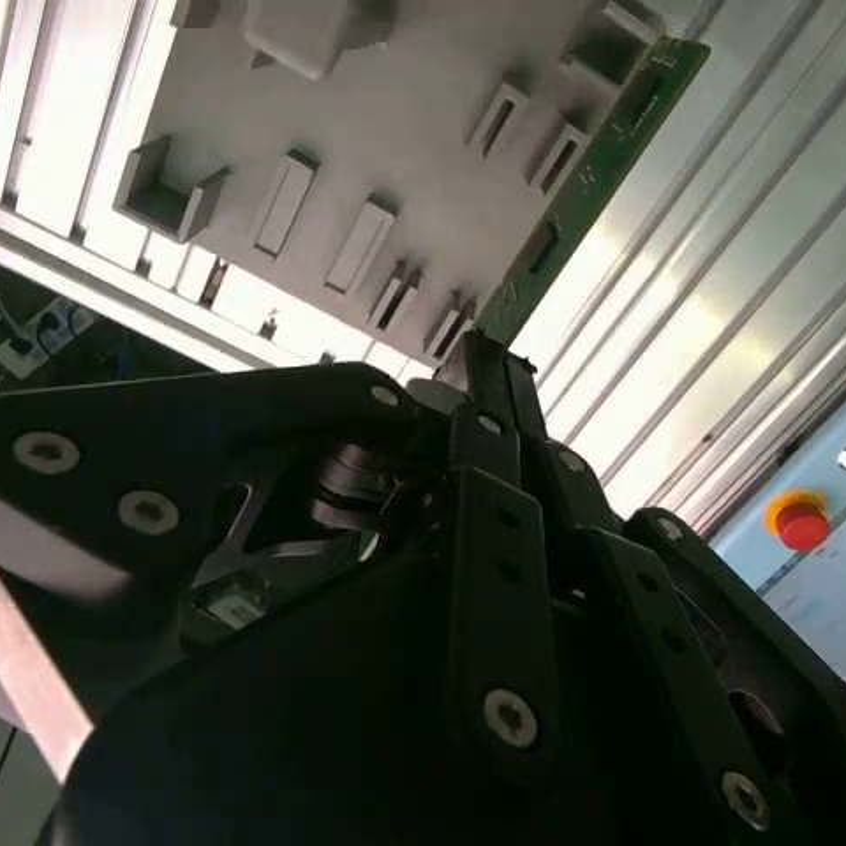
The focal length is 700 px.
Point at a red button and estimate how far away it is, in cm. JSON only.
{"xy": [804, 527], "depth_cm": 41.9}
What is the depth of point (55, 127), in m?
0.37
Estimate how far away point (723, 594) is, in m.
0.11
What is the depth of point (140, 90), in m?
0.36
